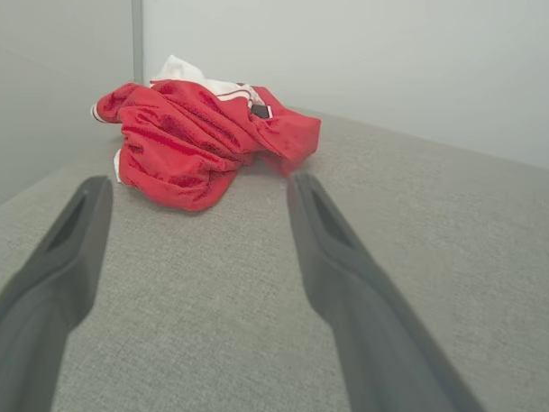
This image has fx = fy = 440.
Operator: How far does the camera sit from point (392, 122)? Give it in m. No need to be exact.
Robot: 0.74
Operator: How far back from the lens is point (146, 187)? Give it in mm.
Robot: 335
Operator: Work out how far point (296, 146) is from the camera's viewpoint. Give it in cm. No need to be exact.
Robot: 38
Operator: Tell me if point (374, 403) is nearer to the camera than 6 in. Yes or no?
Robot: Yes.
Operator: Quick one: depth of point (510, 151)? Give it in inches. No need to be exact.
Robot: 28
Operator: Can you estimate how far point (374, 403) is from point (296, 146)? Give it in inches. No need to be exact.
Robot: 13
